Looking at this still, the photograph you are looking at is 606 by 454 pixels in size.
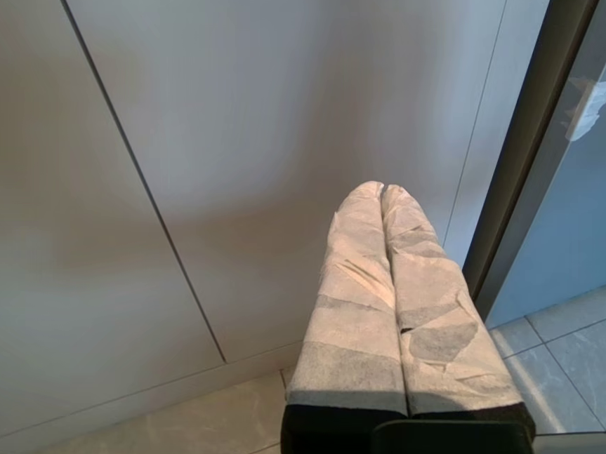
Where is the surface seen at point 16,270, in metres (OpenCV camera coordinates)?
(-0.333, 0.050, 0.565)

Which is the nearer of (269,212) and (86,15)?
(86,15)

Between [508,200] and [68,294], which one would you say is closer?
[68,294]

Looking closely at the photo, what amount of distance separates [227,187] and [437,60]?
301mm

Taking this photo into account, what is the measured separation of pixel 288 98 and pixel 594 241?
723mm

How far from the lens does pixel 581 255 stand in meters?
0.92

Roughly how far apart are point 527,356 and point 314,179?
0.74 meters

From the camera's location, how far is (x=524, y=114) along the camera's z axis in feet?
2.25

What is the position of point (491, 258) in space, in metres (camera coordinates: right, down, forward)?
(0.379, 0.063, 0.913)

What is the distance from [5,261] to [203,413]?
56.2 centimetres

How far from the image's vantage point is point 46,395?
79.0 centimetres

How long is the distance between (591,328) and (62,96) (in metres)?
1.16

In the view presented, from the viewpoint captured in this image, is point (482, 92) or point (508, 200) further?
point (508, 200)

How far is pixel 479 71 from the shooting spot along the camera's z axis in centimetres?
58.5

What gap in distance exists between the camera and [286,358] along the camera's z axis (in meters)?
0.99

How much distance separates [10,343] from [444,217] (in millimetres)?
682

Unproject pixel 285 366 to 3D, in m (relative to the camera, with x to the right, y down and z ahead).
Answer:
(-0.040, 0.305, 1.022)

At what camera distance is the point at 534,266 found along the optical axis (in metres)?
0.88

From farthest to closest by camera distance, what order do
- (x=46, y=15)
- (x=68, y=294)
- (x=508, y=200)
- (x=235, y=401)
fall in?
(x=235, y=401), (x=508, y=200), (x=68, y=294), (x=46, y=15)

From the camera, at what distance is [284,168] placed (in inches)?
23.32

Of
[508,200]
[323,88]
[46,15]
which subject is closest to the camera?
[46,15]

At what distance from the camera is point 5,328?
0.63 meters

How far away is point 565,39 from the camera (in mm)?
576
